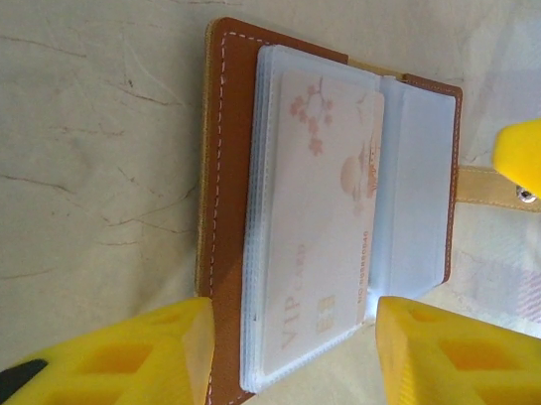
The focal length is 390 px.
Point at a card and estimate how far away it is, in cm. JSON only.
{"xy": [331, 117], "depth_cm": 11.9}
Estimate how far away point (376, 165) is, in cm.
14.1
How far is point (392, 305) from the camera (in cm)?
8.3
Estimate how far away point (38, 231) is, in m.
0.075
